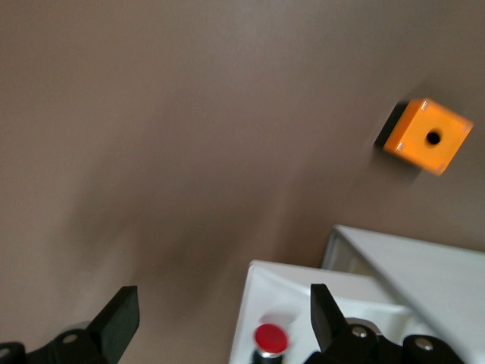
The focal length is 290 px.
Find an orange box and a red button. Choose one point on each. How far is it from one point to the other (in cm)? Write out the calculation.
Orange box: pixel (425, 134), depth: about 38.5 cm
Red button: pixel (270, 337), depth: about 29.3 cm
Difference across the image: about 30.6 cm
Depth difference = 38.5 - 29.3 = 9.2 cm
Straight-line distance = sqrt(difference across the image^2 + depth difference^2) = sqrt(30.6^2 + 9.2^2) = 32.0 cm
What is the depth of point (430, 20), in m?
0.409
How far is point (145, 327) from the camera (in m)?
0.514
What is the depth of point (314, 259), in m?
0.492
